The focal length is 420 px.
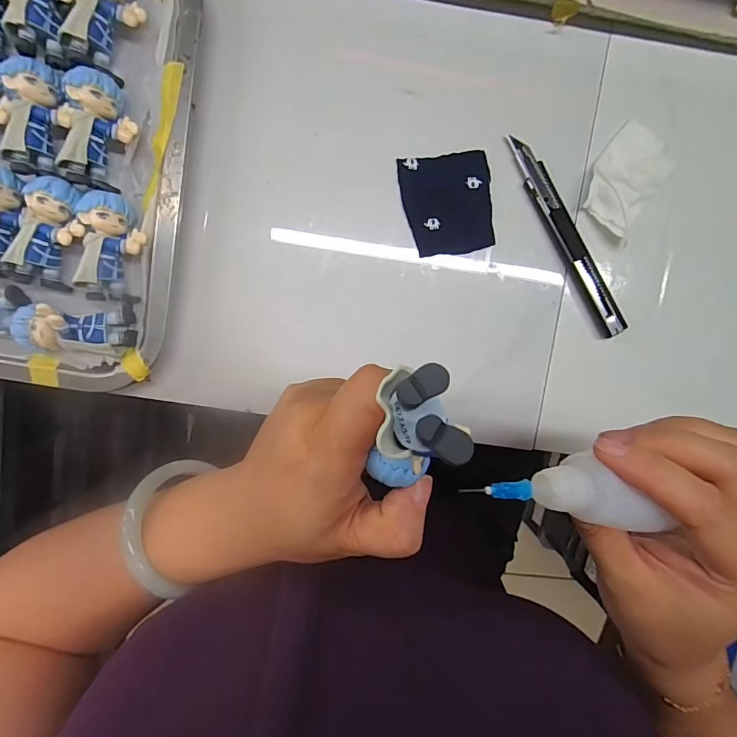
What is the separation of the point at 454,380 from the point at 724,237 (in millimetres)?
204

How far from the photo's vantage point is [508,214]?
26.7 cm

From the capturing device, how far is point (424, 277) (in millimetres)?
273

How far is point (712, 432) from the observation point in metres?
0.17

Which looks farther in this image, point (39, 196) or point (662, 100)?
point (662, 100)

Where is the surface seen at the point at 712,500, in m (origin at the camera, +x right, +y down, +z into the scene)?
(0.119, 0.045, 0.144)

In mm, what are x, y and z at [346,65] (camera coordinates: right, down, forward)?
(-13, -184, 248)

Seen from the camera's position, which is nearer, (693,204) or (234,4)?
(234,4)

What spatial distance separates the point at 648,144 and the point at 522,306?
128 mm

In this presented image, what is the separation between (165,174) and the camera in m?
0.23

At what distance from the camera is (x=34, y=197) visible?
0.745 feet

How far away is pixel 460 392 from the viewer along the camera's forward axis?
28.2 cm

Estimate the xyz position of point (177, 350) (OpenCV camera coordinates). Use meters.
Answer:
(-0.124, -0.012, 0.272)

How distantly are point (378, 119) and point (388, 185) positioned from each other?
0.131 ft

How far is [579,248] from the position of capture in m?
0.27

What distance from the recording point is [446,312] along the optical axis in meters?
0.28

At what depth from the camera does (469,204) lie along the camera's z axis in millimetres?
266

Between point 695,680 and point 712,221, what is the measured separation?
26.9cm

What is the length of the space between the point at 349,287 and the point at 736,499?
216 millimetres

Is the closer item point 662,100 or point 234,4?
point 234,4

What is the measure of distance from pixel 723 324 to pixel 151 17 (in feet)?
1.35
